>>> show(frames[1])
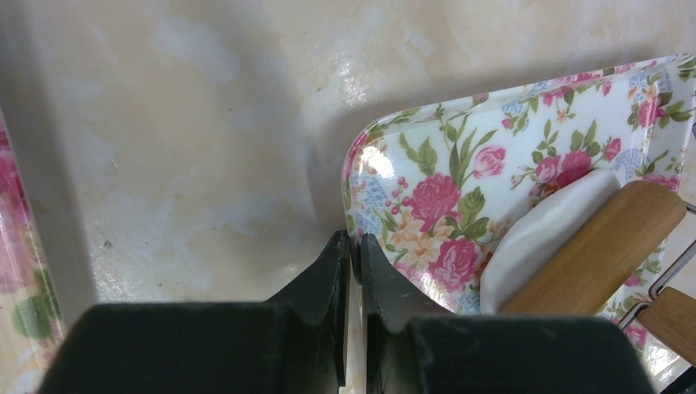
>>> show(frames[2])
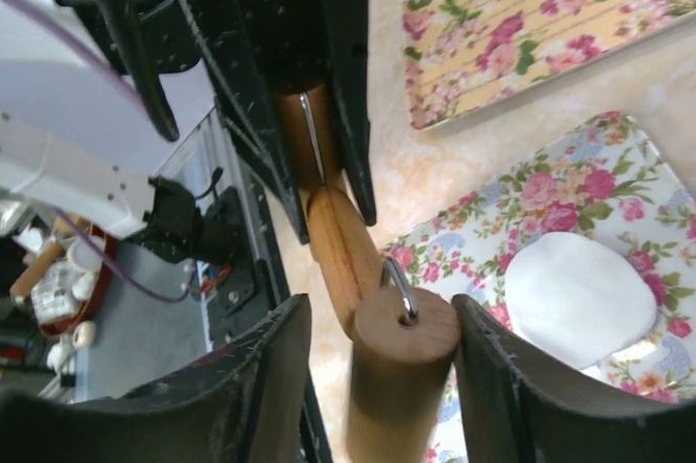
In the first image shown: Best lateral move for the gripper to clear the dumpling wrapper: left.
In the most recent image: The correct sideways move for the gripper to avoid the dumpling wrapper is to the left.
